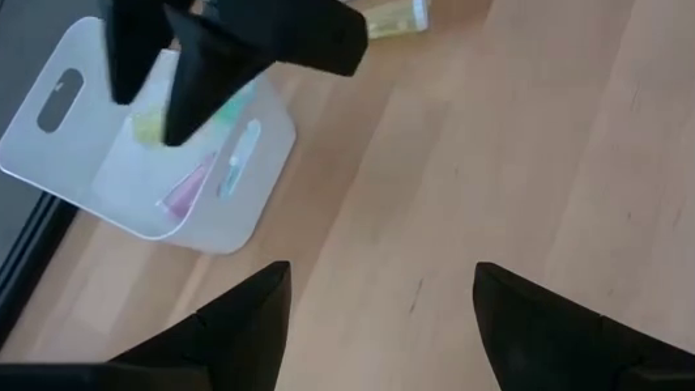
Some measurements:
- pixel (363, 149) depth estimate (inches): 12.7
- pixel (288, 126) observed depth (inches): 12.9
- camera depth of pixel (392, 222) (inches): 11.7
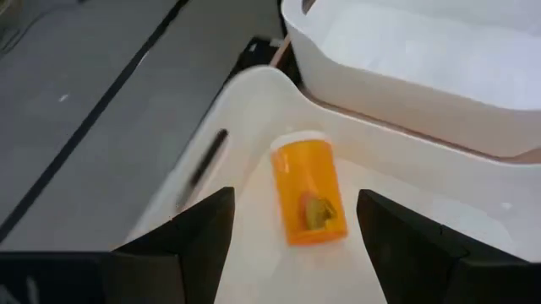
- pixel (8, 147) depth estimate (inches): 56.8
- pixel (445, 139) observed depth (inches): 8.1
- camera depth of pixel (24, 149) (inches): 55.8
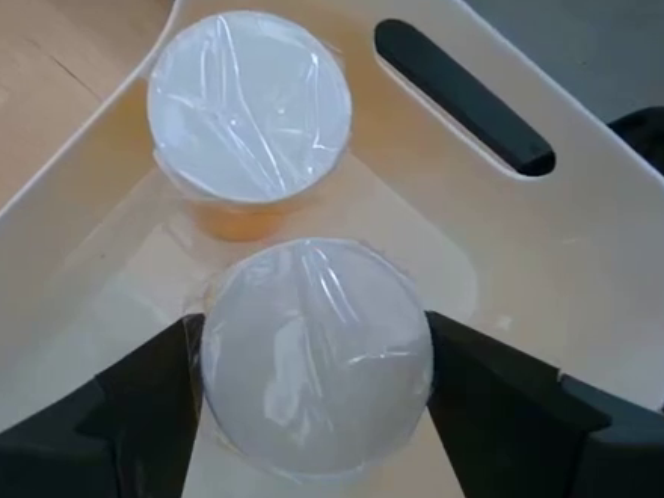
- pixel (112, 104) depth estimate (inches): 4.5
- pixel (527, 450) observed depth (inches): 2.9
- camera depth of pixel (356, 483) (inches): 6.5
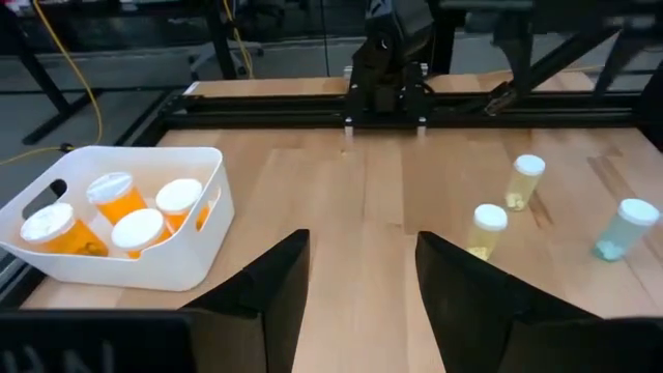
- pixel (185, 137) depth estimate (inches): 21.1
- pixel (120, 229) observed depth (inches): 11.9
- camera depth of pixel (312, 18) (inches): 121.9
